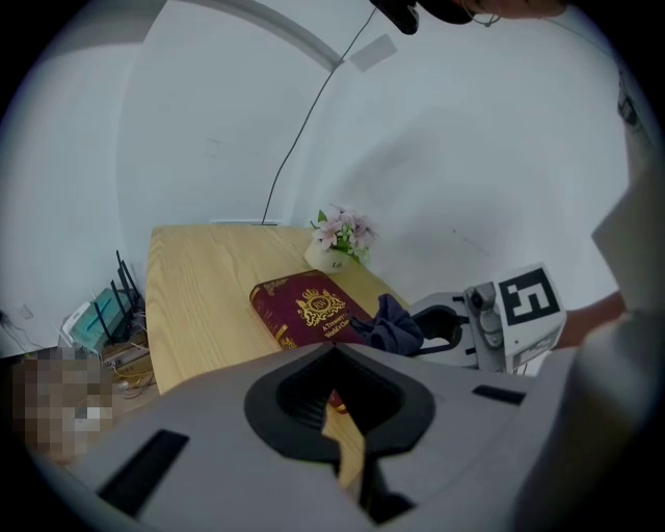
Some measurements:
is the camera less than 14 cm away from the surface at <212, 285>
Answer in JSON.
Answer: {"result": false}
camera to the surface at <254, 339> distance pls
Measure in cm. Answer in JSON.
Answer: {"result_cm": 21}
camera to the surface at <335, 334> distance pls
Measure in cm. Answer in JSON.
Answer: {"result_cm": 23}
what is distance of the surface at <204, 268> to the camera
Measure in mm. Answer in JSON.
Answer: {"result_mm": 264}
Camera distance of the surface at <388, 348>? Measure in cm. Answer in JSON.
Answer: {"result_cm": 12}
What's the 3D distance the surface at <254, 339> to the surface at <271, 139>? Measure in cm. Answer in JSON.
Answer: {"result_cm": 65}
